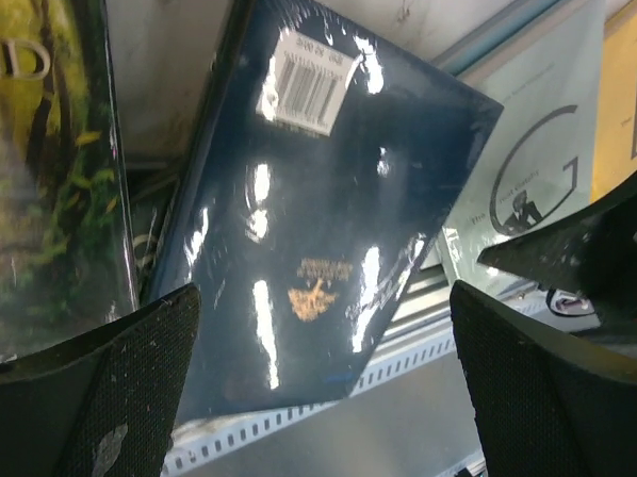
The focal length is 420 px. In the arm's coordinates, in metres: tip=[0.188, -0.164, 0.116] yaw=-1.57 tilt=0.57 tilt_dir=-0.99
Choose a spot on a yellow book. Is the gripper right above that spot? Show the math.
Yellow book: at (631, 99)
Where the gripper would land: (270, 221)
Error right in the picture ≈ 0.342 m
Error up in the picture ≈ 0.000 m
Picture right, in the arm's axes = (cos(yaw), sin(yaw)) = (cos(-1.57), sin(-1.57)) = (0.001, -1.000)
Picture up, in the arm's axes = (-sin(yaw), cos(yaw)) = (1.000, 0.001)
Move = error right · picture right + error up · picture up = 0.342 · (0.001, -1.000) + 0.000 · (1.000, 0.001) = (0.000, -0.342) m
Target = tip + move = (0.188, -0.164) + (0.000, -0.342) = (0.188, -0.506) m
Length of the move = √(0.000² + (-0.342)²) = 0.342 m
Lined up (within 0.02 m)? 0.342 ≥ 0.02, so no
